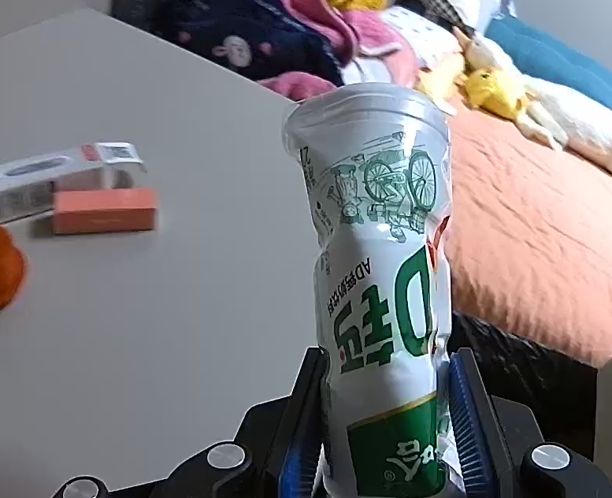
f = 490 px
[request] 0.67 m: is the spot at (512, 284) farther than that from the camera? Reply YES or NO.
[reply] YES
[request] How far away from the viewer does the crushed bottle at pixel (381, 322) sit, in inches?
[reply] 3.3 in from the camera.
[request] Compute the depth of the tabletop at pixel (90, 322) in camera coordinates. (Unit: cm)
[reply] Approximately 23.8 cm.
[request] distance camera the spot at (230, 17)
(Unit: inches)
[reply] Looks like 23.5 in.
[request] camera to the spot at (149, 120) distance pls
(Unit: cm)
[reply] Maybe 37.8 cm.
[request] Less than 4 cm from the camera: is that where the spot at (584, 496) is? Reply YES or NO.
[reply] NO
